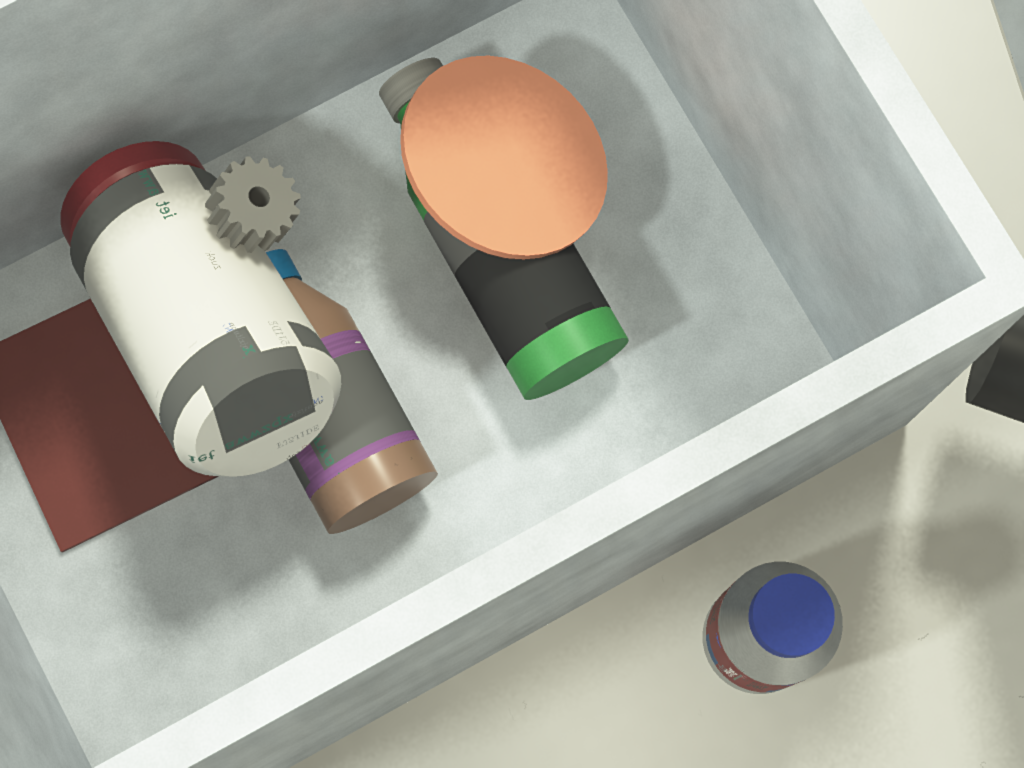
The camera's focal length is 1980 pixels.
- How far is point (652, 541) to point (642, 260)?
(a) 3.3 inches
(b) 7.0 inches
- b
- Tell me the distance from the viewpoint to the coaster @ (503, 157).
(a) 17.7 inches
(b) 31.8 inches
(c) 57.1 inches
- b
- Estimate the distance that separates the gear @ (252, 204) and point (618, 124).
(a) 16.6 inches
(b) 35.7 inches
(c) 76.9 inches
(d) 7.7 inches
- d
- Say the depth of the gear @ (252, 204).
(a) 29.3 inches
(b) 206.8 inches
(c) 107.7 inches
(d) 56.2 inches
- a
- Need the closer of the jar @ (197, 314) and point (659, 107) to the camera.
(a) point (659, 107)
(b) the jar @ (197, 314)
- b
